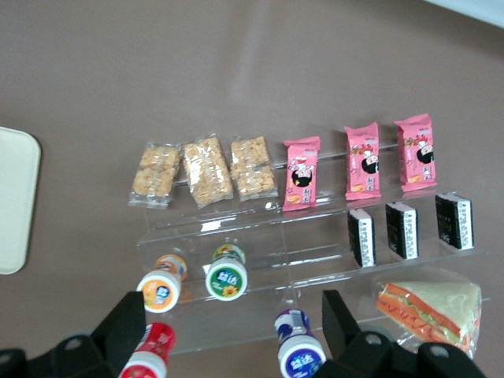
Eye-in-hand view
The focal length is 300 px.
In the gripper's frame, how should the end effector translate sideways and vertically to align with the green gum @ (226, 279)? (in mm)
left: 31 millimeters, then down: 101 millimeters
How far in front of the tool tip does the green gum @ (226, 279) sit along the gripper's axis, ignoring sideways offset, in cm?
approximately 24.3 centimeters
